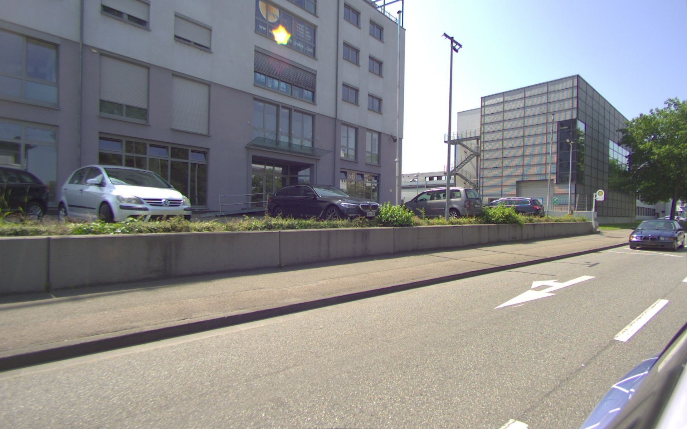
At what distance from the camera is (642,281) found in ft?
25.8

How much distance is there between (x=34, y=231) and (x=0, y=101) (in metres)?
11.0

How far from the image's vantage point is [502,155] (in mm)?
43399

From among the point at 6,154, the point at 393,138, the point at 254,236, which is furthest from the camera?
the point at 393,138

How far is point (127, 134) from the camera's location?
15852 millimetres

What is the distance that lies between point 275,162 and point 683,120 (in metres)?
44.2

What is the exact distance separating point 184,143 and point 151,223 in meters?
11.9

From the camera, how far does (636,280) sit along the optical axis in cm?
807

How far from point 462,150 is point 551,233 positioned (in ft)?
111

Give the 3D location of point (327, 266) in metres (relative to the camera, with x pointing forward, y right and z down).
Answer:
(8.56, -0.28, 1.30)

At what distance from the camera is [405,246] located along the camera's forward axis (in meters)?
11.4

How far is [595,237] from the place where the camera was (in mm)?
20978

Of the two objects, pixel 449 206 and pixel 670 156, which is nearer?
pixel 449 206

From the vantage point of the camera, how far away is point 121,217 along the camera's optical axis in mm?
7190

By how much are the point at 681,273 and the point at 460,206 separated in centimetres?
790

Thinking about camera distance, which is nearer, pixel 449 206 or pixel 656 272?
pixel 656 272

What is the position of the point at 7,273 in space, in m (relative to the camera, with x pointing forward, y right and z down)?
(5.24, -4.89, 0.89)

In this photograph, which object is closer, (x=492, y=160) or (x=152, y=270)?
(x=152, y=270)

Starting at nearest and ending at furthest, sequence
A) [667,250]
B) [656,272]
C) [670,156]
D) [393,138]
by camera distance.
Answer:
[656,272]
[667,250]
[393,138]
[670,156]

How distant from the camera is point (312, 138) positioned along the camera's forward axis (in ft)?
79.1

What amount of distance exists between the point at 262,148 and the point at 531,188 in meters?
34.0

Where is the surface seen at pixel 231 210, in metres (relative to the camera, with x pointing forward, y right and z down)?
(18.92, -5.73, 0.01)

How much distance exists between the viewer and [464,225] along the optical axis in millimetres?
13973
